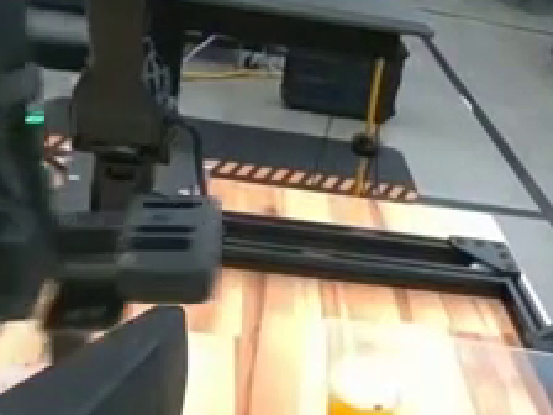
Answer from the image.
Input: What's the depth of the point at x=514, y=356 in this frame? Round it.
Output: 0.5 metres
Input: How far off is the point at x=198, y=339 from whoever took this picture? Round it.
Output: 0.6 metres
Input: Quick one: depth of the point at x=297, y=137? Round it.
Output: 3.2 metres
